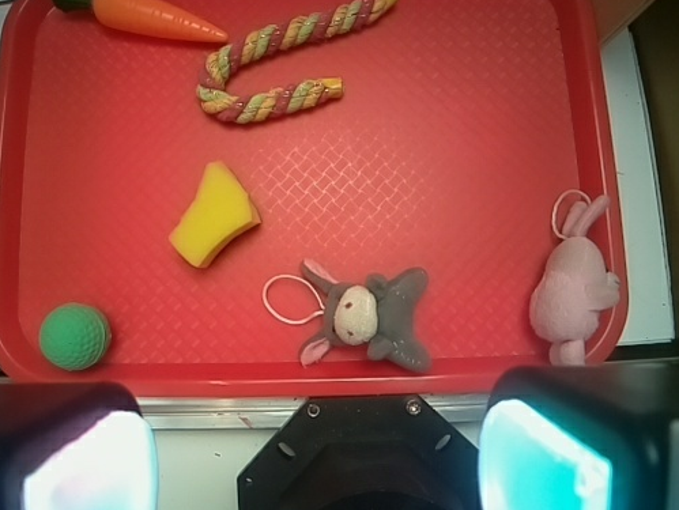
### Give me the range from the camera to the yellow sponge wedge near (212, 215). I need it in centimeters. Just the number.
30.8

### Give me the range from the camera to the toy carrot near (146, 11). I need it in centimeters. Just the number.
33.2

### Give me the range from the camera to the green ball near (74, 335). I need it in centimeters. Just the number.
28.3

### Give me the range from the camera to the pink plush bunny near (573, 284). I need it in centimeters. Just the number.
32.4

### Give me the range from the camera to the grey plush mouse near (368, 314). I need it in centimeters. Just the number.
29.0

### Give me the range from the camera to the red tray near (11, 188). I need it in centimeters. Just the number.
31.8

